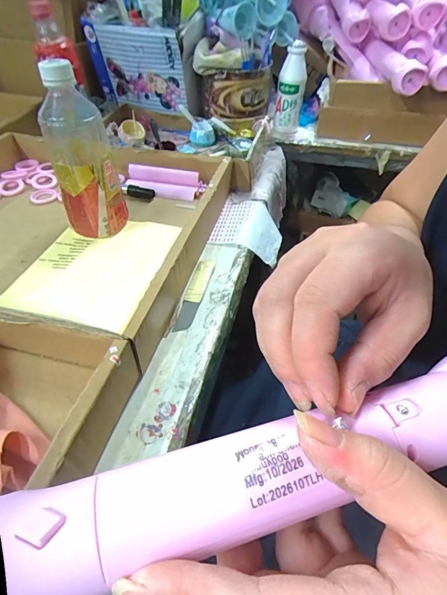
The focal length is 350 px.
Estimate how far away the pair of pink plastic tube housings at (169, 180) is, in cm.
52.6
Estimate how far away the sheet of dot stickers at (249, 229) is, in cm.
48.8
